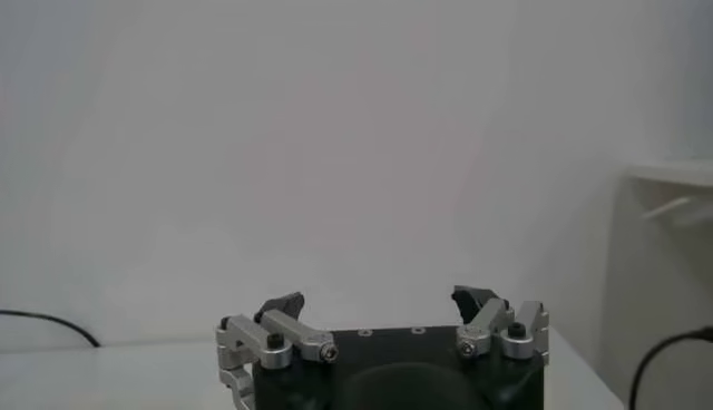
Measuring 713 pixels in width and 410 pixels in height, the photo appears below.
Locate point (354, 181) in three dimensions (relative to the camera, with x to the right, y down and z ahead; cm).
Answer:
(-0.7, -4.4, 52.9)

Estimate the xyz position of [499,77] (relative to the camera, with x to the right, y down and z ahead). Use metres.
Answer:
(0.186, -0.178, 0.485)

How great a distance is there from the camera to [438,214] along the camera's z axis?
531 millimetres

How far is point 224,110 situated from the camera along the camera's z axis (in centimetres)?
52.1

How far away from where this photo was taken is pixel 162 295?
1.925ft

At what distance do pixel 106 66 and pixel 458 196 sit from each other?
0.538 m

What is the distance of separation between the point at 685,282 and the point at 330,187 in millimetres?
460

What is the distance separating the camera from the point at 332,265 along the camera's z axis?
558mm

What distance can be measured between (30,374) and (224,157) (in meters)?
0.437

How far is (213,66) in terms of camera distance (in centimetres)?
50.9

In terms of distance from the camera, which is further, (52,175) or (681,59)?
(52,175)

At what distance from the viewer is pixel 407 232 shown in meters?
0.540

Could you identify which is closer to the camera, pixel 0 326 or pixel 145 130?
pixel 145 130

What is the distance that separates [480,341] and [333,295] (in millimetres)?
440

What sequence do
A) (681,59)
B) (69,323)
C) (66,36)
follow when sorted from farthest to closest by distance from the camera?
(69,323) > (66,36) > (681,59)

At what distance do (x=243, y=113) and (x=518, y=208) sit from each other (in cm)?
41.4

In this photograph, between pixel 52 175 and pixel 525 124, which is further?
pixel 52 175

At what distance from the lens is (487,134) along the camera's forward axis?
0.501 meters

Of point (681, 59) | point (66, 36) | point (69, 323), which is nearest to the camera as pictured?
point (681, 59)

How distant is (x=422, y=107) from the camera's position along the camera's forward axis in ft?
1.643

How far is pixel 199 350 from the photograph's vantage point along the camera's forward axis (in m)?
0.571

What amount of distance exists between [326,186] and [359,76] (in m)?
0.159

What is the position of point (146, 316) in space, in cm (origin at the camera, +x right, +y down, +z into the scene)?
(-34.9, 17.2, 59.5)
